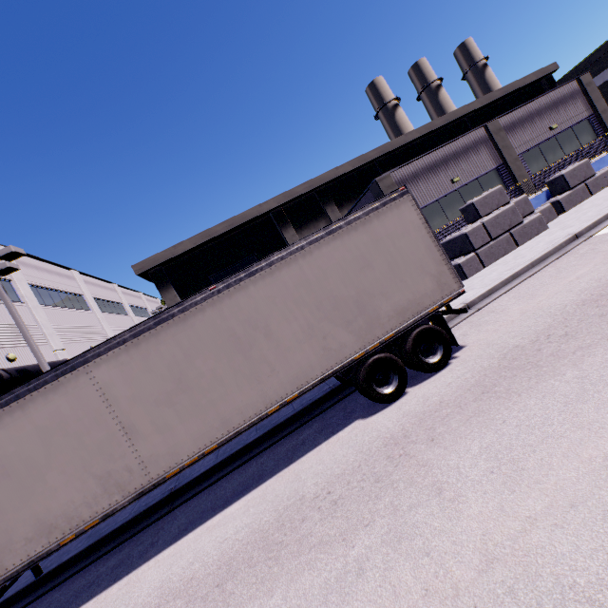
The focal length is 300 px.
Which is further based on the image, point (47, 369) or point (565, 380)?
point (47, 369)

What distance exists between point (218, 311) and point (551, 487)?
545 centimetres

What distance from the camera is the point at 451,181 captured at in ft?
57.1

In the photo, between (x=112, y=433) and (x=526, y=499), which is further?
(x=112, y=433)

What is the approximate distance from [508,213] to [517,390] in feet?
38.7

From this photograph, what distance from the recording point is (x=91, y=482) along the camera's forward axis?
5473mm

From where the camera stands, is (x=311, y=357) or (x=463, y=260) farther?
(x=463, y=260)

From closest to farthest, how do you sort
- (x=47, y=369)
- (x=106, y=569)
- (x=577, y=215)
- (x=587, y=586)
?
1. (x=587, y=586)
2. (x=106, y=569)
3. (x=47, y=369)
4. (x=577, y=215)

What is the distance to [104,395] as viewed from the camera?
5625 mm

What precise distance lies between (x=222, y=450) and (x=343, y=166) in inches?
883

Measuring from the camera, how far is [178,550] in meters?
5.64

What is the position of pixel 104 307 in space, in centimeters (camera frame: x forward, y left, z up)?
(2945, 1928, -32)

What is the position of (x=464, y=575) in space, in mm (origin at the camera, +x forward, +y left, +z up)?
(2752, -1449, -2455)

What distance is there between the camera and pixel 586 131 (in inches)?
771

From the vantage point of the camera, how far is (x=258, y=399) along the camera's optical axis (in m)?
6.07

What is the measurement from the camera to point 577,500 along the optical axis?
284cm

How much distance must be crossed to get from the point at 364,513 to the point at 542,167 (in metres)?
23.2

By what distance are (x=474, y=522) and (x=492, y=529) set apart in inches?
7.4

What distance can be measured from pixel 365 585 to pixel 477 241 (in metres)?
13.4

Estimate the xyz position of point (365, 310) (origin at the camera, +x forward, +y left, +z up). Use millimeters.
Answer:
(6602, -1331, -134)

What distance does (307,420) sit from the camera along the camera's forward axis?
8.12m

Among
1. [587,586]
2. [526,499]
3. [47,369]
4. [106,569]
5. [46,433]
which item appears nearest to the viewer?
[587,586]

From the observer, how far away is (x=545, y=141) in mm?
18891
